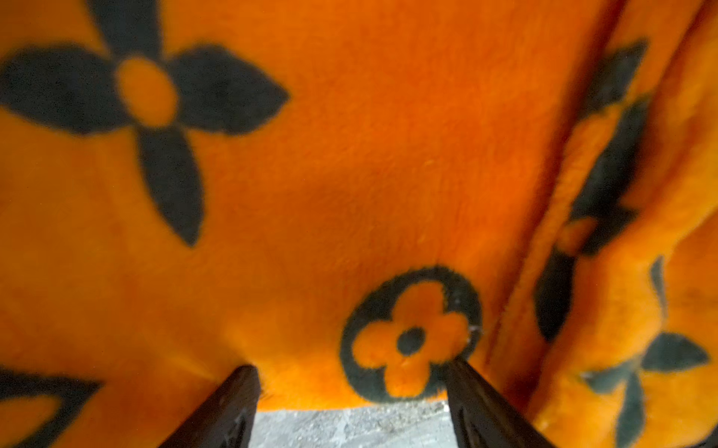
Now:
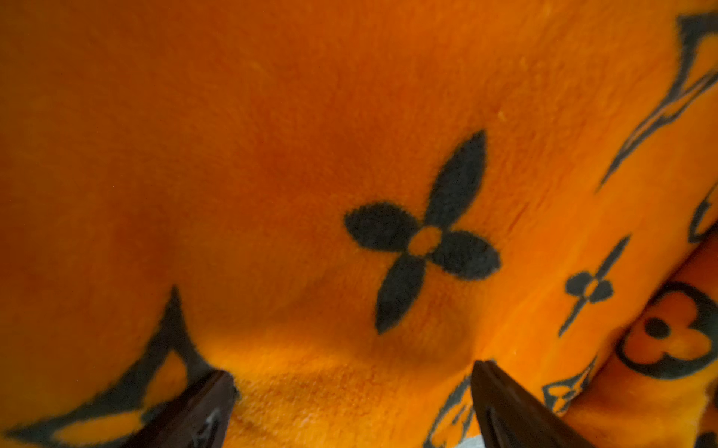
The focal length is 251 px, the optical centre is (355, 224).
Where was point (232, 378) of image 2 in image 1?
moved
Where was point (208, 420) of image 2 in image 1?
on the gripper
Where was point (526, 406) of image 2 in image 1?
on the gripper
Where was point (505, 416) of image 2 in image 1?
on the gripper
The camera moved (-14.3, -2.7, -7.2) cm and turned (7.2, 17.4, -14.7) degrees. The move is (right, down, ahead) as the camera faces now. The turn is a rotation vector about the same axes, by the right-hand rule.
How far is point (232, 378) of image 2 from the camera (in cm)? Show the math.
In image 1: it moved, so can't triangulate
Depth ≈ 8.1 cm
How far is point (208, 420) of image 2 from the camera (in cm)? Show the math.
In image 1: it moves with the camera, so can't triangulate
Depth ≈ 8.0 cm
